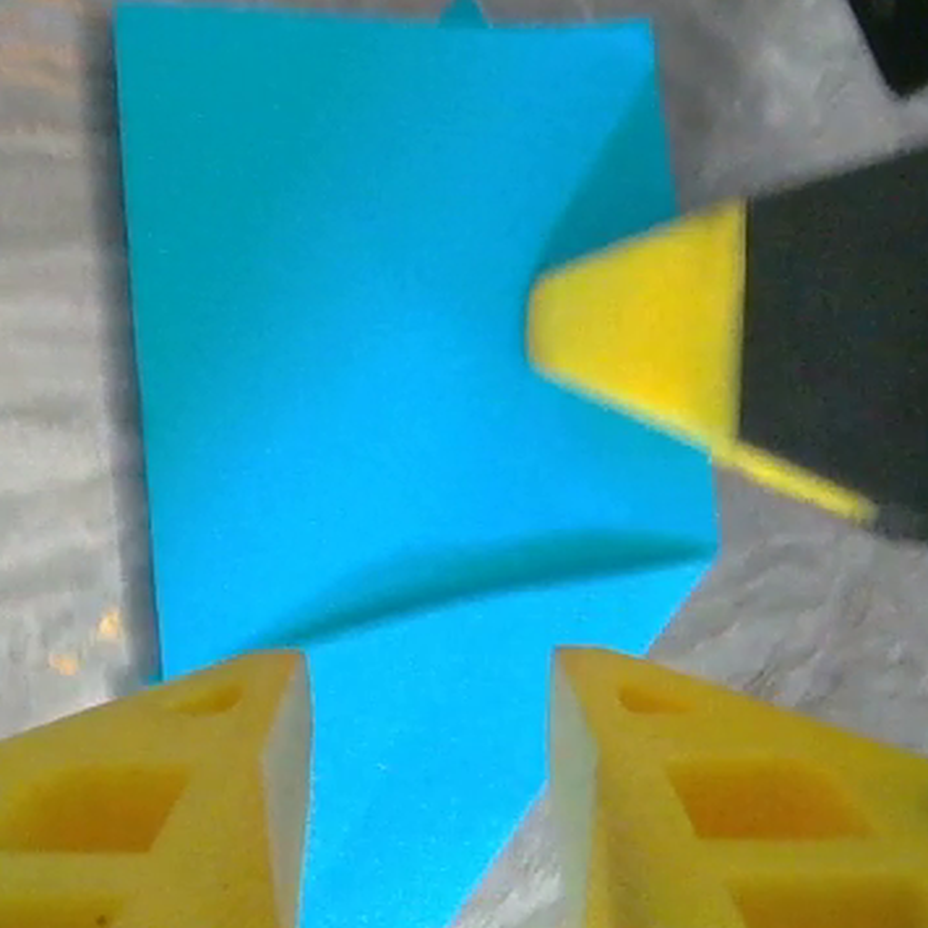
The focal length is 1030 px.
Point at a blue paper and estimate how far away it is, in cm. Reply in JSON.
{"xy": [384, 501], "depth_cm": 16.0}
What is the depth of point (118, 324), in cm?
14.6
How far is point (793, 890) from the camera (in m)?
0.058
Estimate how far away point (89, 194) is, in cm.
14.2
